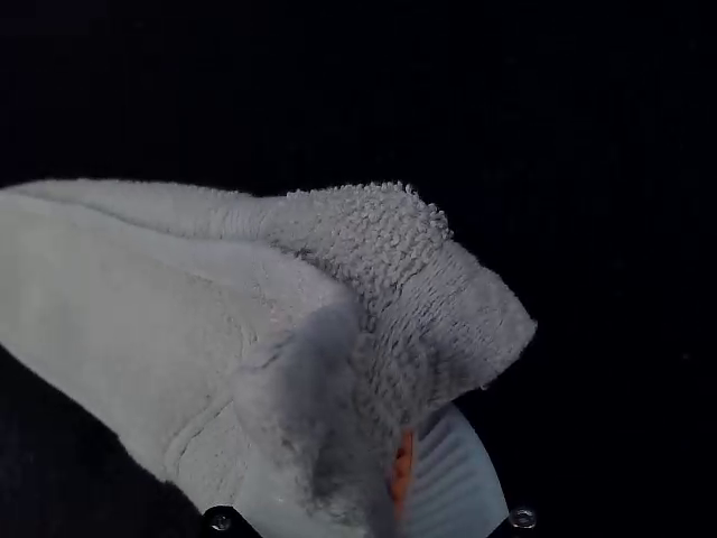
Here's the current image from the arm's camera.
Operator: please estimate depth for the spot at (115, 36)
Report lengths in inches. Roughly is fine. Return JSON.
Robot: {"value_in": 13}
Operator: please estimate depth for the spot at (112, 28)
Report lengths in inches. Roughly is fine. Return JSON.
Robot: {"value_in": 13}
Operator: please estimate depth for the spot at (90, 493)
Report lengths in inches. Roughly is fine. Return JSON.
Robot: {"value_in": 10}
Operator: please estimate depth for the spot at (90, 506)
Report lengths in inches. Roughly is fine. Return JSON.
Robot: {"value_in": 10}
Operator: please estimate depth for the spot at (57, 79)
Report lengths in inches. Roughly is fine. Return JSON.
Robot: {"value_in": 14}
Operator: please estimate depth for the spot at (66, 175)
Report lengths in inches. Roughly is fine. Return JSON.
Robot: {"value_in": 12}
